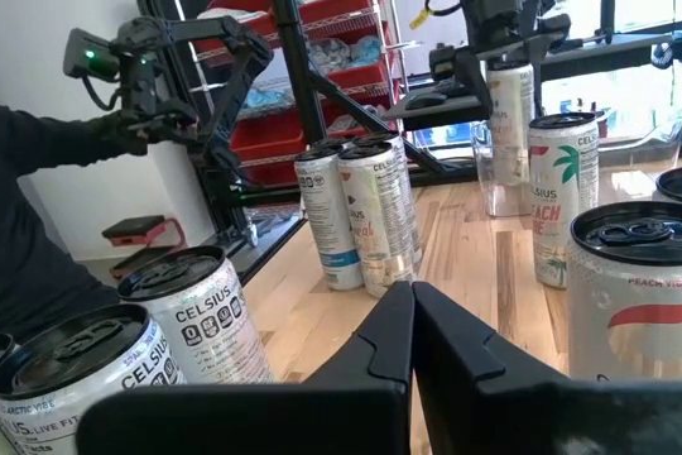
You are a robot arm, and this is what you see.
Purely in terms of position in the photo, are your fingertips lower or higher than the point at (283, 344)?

higher

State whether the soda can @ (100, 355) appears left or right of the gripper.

left

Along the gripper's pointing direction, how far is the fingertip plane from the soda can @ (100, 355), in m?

0.038

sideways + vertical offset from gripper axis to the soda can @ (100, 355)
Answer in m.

left: 0.121, down: 0.049

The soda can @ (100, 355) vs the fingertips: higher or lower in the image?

lower

